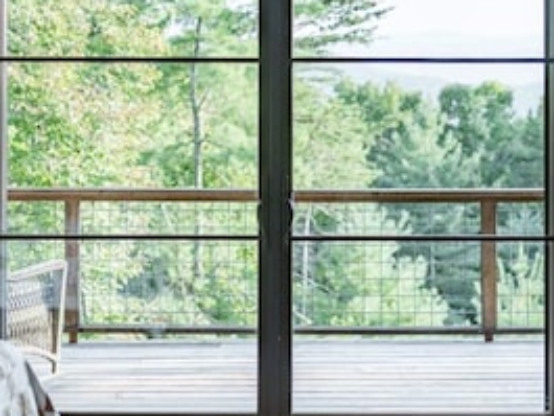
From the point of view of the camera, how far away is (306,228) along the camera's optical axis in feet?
13.3

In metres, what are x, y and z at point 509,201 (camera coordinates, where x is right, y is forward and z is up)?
(0.94, 4.05, 0.03)

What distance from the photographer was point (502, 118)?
158 inches

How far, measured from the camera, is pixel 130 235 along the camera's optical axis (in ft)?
13.4

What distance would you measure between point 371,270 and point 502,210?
0.58 meters

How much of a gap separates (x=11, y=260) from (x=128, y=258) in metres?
0.47

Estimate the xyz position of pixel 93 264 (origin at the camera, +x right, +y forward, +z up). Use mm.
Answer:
(-746, 4119, -227)

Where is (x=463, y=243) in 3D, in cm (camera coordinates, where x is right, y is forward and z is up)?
(75, 408, -14)

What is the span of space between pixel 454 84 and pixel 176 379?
5.39ft

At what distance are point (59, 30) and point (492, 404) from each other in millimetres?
2297

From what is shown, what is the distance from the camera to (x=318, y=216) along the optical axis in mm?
4060

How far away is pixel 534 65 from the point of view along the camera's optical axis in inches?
157

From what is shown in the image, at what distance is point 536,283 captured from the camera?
407 centimetres

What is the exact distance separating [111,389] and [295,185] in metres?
1.12

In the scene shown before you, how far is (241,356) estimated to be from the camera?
13.6ft

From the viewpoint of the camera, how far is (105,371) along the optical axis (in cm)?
417

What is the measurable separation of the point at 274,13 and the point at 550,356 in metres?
1.76

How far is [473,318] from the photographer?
13.5 ft
